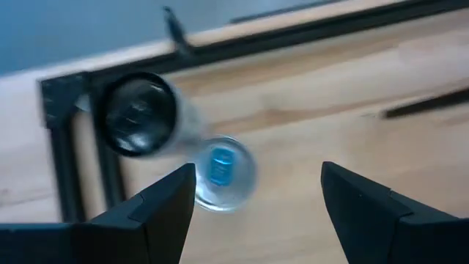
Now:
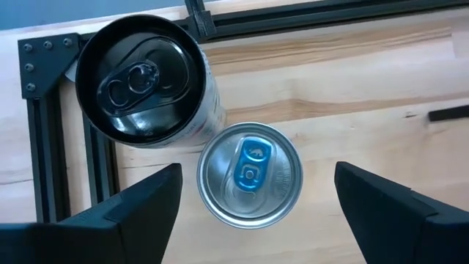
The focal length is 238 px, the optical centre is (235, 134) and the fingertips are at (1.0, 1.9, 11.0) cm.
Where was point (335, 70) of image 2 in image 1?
[302, 82]
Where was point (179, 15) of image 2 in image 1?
[168, 50]
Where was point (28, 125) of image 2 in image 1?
[50, 150]
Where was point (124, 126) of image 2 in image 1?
[127, 145]
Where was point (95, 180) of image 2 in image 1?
[106, 190]
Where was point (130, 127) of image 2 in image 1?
[131, 146]
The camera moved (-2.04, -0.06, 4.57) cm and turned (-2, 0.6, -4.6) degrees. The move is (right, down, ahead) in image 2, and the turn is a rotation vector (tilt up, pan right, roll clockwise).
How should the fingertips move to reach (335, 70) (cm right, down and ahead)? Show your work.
Same point in image 1: (302, 82)
Lens distortion: small
With the camera's turn undone = (302, 82) rotated by (2, -0.6, 4.6) degrees = (304, 79)
Parallax in x = 304 - 335 = -31 px
Pixels from centre = 304 - 235 = 69 px
Depth = (focal length × move right - pixels from centre × move ahead) / parallax = (238 × (-2.04) - 69 × 4.57) / (-31) = (-485.52 - 315.33) / (-31) = -800.85 / (-31) = 25.8 cm
Right of the camera = (x - centre x) × depth / focal length = (335 - 235) × 25.8 / 238 = 10.8 cm
Down from the camera = (y - centre y) × depth / focal length = (70 - 134) × 25.8 / 238 = -6.9 cm
Offset = (right, down, depth) - fingertips = (10.8, -6.9, 25.8) - (1.0, 1.9, 11.0) = (9.8, -8.8, 14.8) cm
If I closed now, would that point be between the fingertips? no
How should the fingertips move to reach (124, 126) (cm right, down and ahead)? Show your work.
Same point in image 1: (127, 145)
Lens distortion: small
With the camera's turn undone = (127, 145) rotated by (2, -0.6, 4.6) degrees = (124, 128)
Parallax in y = 128 - 126 = 2 px, too small to triangulate
Depth ≈ 9.9 cm
Right of the camera = (x - centre x) × depth / focal length = (124 - 235) × 9.9 / 238 = -4.6 cm
Down from the camera = (y - centre y) × depth / focal length = (126 - 134) × 9.9 / 238 = -0.3 cm
Offset = (right, down, depth) - fingertips = (-4.6, -0.3, 9.9) - (1.0, 1.9, 11.0) = (-5.6, -2.2, -1.1) cm
If I closed now, would that point be between the fingertips? no
